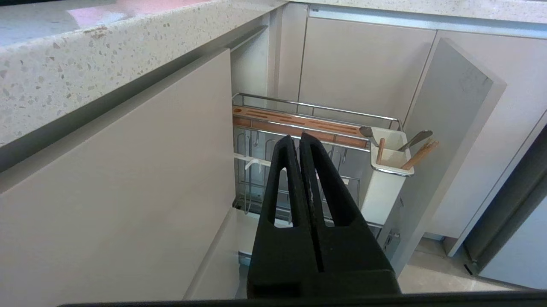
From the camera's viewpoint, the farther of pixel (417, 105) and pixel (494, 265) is pixel (494, 265).
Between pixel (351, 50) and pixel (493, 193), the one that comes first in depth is pixel (351, 50).
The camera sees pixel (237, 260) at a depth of 78.2 cm.
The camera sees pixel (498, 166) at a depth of 81.6 cm.
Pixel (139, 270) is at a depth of 30.1 cm.
